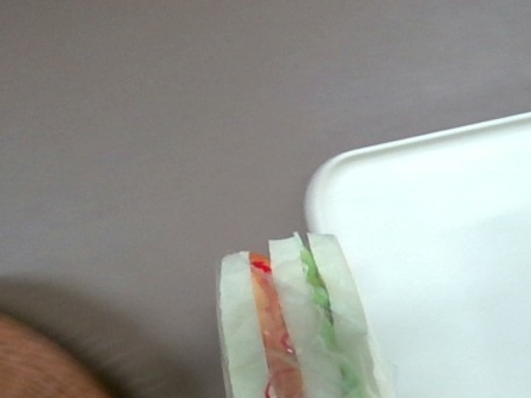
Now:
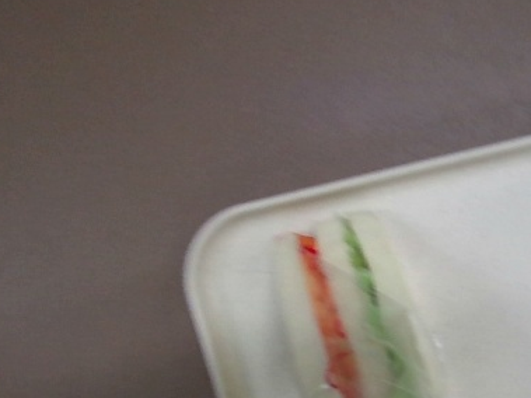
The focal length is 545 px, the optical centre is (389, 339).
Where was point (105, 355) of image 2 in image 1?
hidden
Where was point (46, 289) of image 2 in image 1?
[203, 211]
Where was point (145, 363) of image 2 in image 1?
hidden
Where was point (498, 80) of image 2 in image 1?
out of view
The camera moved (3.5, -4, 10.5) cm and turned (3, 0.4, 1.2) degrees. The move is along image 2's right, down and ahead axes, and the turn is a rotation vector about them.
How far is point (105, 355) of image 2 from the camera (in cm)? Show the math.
Same point in image 1: hidden, so can't triangulate
Estimated depth ~ 26.2 cm
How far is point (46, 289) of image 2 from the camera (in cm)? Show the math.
Same point in image 1: (203, 211)
Lens distortion: small
Corrected for the turn = (203, 211) rotated by (-3, -0.4, -1.2) degrees = (198, 244)
Shift in x = 198 - 46 = 152 px
Pixels from centre = 198 - 389 = -191 px
Depth = (focal length * move right - pixels from centre * move ahead) / shift = (545 * 3.5 - (-191) * 10.5) / 152 = (1907.5 - (-2005.5)) / 152 = 3913 / 152 = 25.7 cm
